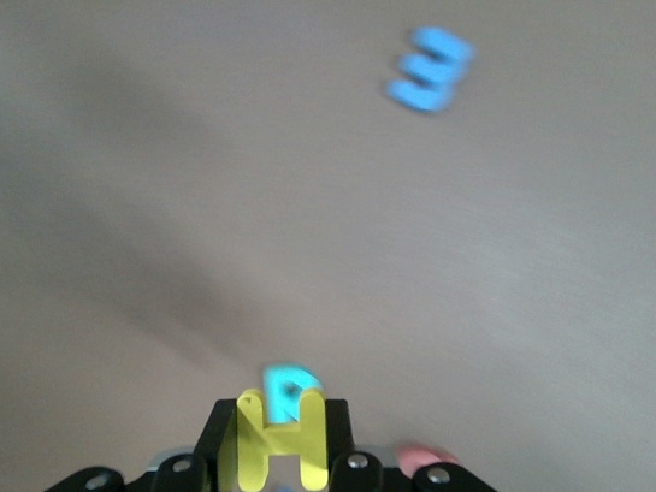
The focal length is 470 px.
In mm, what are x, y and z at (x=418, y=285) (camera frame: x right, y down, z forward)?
(47, 21, 244)

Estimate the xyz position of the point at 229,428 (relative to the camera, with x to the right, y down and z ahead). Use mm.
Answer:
(-30, 56, 139)

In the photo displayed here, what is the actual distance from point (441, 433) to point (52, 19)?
29.2cm

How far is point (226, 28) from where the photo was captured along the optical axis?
228 millimetres

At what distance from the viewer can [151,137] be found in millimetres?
231

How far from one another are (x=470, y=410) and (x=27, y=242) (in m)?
0.249

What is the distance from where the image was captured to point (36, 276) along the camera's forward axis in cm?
23.5

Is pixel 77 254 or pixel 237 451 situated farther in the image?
pixel 77 254

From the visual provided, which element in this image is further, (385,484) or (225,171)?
(225,171)

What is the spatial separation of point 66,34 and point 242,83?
0.090 metres

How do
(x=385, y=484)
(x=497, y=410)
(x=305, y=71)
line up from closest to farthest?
1. (x=385, y=484)
2. (x=305, y=71)
3. (x=497, y=410)

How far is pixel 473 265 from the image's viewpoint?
24.4cm

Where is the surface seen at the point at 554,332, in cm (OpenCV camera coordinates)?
(12.0, 4.6, 24.9)

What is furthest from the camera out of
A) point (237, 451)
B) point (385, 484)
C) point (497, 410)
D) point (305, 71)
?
point (497, 410)

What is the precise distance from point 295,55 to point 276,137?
41 millimetres

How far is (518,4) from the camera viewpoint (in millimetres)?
233

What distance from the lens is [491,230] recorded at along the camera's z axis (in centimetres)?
24.3

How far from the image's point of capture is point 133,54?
8.95 inches

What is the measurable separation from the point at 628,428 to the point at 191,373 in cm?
23.8

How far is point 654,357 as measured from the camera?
9.95 inches

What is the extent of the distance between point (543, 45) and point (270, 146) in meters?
0.145

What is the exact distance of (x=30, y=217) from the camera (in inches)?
9.13
